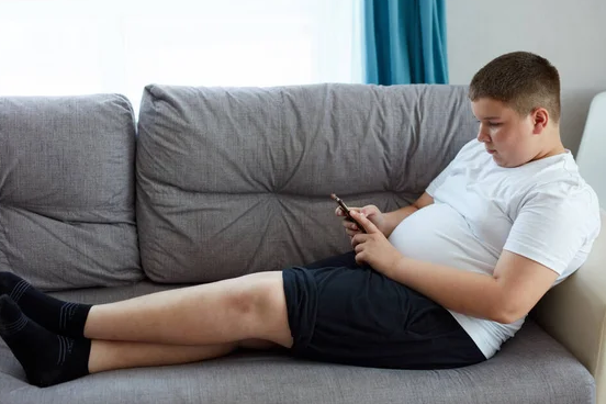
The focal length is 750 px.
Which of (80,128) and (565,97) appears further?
(565,97)

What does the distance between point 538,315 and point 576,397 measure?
1.03 ft

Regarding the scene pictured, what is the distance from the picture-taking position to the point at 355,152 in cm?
208

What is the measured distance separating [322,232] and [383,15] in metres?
0.81

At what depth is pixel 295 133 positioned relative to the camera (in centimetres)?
208

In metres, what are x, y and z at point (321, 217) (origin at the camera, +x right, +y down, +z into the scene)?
(0.05, 0.04, 2.09)

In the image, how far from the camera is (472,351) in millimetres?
1675

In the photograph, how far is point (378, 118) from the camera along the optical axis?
2117mm

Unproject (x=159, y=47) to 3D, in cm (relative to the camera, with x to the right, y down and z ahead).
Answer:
(-47, -51, 248)

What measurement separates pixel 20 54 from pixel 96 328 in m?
1.18

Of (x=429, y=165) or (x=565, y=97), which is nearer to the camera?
(x=429, y=165)

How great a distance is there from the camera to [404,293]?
1.71m

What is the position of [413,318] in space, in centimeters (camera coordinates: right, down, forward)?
(25, 26, 168)

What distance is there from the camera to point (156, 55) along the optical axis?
2489 millimetres

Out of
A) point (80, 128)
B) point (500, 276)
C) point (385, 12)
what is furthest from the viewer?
point (385, 12)

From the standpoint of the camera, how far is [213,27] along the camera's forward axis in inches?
97.9

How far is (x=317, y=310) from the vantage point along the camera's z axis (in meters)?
1.67

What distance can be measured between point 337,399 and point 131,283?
0.78 meters

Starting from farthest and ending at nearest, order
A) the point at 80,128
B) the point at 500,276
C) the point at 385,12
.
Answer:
the point at 385,12, the point at 80,128, the point at 500,276

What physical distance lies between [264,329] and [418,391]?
36 centimetres

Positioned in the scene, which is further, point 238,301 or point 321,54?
point 321,54

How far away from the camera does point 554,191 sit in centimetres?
162

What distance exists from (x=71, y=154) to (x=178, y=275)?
427mm
